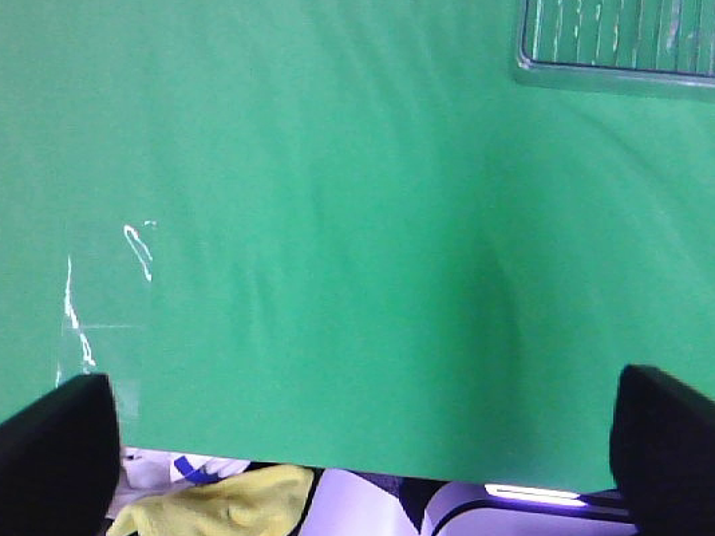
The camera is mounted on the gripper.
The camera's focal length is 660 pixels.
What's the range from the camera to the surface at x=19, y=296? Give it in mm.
approximately 380 mm
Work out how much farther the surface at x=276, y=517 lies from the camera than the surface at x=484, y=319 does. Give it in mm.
approximately 437 mm
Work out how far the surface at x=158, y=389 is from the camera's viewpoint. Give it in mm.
approximately 375 mm
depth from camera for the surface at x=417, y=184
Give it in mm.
approximately 371 mm
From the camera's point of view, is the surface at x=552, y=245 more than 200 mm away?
yes
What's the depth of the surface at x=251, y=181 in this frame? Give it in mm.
approximately 376 mm
